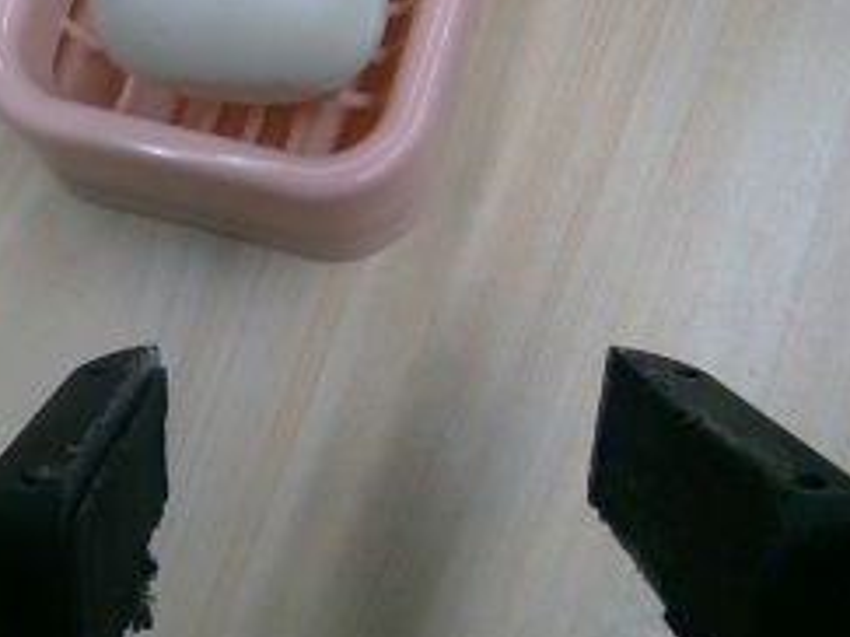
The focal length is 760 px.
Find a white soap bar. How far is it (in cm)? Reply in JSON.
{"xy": [239, 15], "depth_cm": 12.0}
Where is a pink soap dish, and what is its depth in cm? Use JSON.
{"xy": [302, 176], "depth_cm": 12.6}
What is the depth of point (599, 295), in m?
0.153
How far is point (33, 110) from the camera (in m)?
0.132
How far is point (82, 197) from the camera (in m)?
0.162
